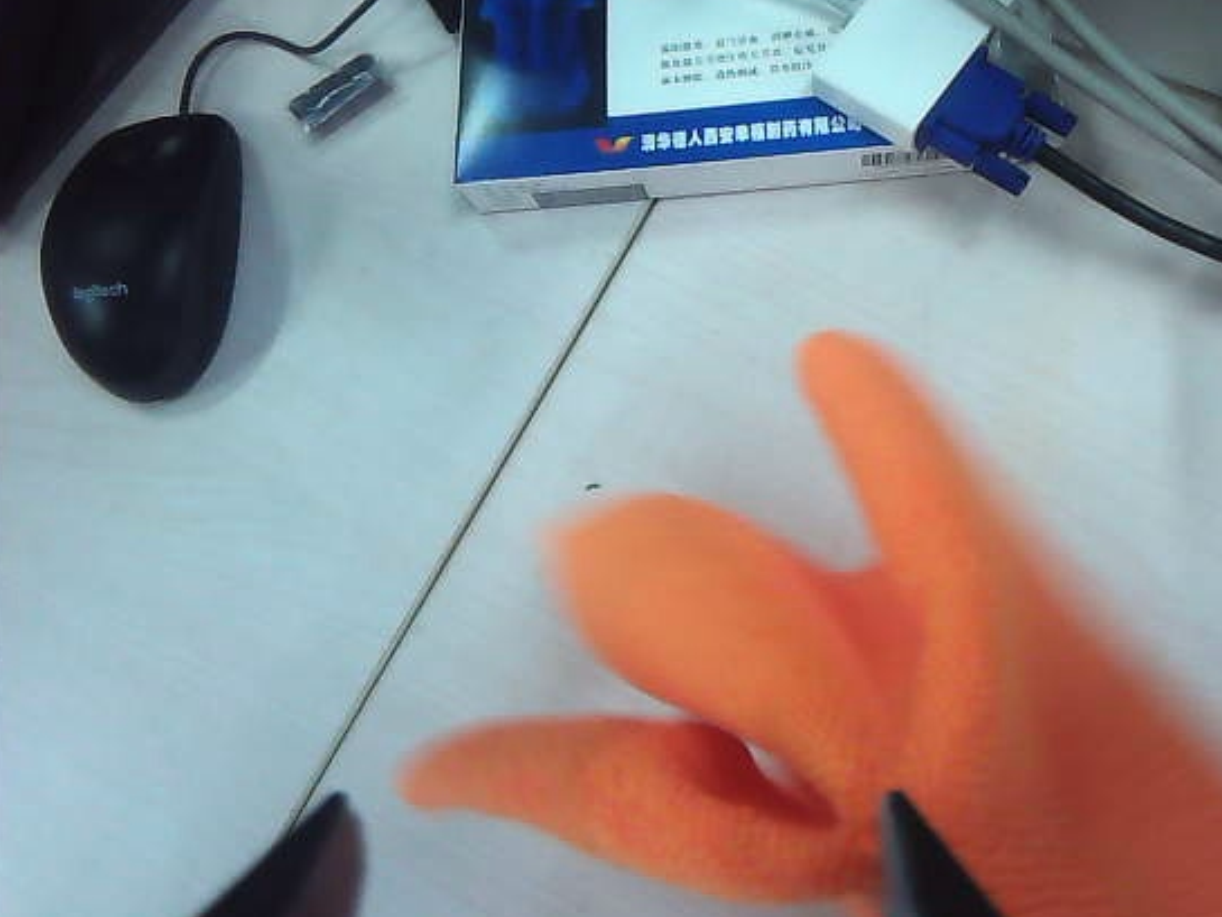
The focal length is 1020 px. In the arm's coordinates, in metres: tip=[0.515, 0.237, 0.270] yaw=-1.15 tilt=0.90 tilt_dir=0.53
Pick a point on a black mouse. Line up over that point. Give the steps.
Black mouse: pixel (142, 229)
Where the gripper would land: (779, 787)
Error right in the picture ≈ -0.217 m
Error up in the picture ≈ 0.174 m
Picture right, in the arm's axes = (cos(yaw), sin(yaw)) = (cos(-1.15), sin(-1.15)) = (0.408, -0.913)
Picture up, in the arm's axes = (-sin(yaw), cos(yaw)) = (0.913, 0.408)
Move = error right * picture right + error up * picture up = -0.217 * (0.408, -0.913) + 0.174 * (0.913, 0.408) = (0.070, 0.269) m
New position = tip + move = (0.515, 0.237) + (0.070, 0.269) = (0.585, 0.506) m
Length of the move = sqrt(0.070^2 + 0.269^2) = 0.278 m
Lined up before the move (within 0.02 m)? 0.278 >= 0.02, so no
